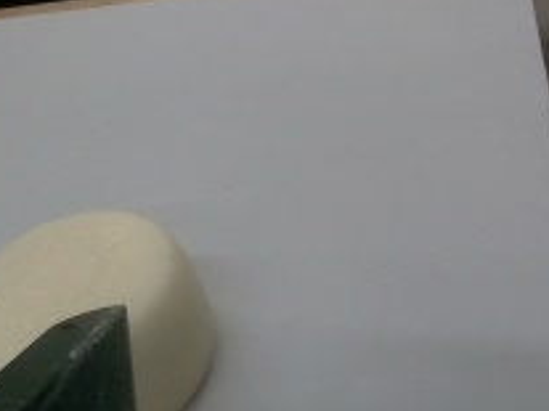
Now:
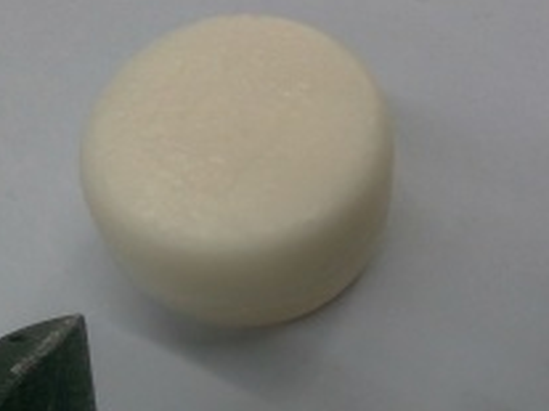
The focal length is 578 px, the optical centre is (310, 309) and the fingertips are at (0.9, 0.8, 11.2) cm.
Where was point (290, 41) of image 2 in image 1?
[99, 220]
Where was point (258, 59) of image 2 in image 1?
[75, 236]
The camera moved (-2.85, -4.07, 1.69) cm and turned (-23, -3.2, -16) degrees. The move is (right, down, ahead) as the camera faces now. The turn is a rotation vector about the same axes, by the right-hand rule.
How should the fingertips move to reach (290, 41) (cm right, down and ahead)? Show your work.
Match in image 1: (99, 220)
Lens distortion: small
Without the rotation = (99, 220) rotated by (23, 3.2, 16) degrees = (174, -105)
Shift in y = -105 − 41 = -146 px
Pixels from centre = -105 − 309 = -414 px
Depth = (focal length × move down − pixels from centre × move ahead) / shift = (578 × (-4.07) − (-414) × 1.69) / (-146) = (-2352.46 − (-699.66)) / (-146) = -1652.8 / (-146) = 11.3 cm
Right of the camera = (x − centre x) × depth / focal length = (290 − 310) × 11.3 / 578 = -0.4 cm
Down from the camera = (y − centre y) × depth / focal length = (41 − 309) × 11.3 / 578 = -5.2 cm
Offset = (right, down, depth) − fingertips = (-0.4, -5.2, 11.3) − (0.9, 0.8, 11.2) = (-1.3, -6.0, 0.1) cm
Would the fingertips close on that exact spot? no
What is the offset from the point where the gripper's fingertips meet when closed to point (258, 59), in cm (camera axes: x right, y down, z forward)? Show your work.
Match in image 1: (75, 236)
Lens distortion: small
Without the rotation = (75, 236) rotated by (23, 3.2, 16) degrees = (144, -92)
Shift in y = -92 − 59 = -151 px
Pixels from centre = -92 − 309 = -401 px
Depth = (focal length × move down − pixels from centre × move ahead) / shift = (578 × (-4.07) − (-401) × 1.69) / (-151) = (-2352.46 − (-677.69)) / (-151) = -1674.77 / (-151) = 11.1 cm
Right of the camera = (x − centre x) × depth / focal length = (258 − 310) × 11.1 / 578 = -1.0 cm
Down from the camera = (y − centre y) × depth / focal length = (59 − 309) × 11.1 / 578 = -4.8 cm
Offset = (right, down, depth) − fingertips = (-1.0, -4.8, 11.1) − (0.9, 0.8, 11.2) = (-1.9, -5.6, -0.1) cm
Would the fingertips close on that exact spot? no
